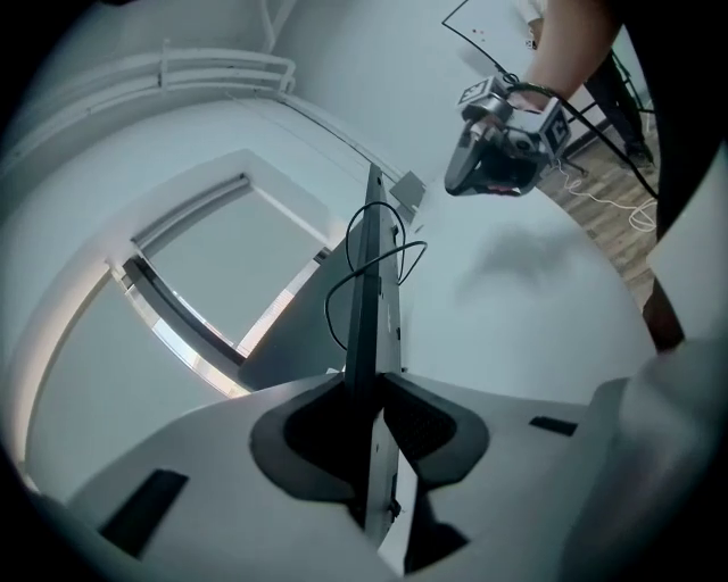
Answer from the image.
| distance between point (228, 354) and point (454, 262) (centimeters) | 82.8 |
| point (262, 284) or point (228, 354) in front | point (228, 354) |
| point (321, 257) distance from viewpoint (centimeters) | 100.2 |
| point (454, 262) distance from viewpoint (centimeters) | 39.8 |
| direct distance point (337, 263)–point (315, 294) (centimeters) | 14.9 |
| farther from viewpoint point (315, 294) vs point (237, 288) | point (237, 288) |
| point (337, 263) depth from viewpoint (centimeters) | 58.8 |
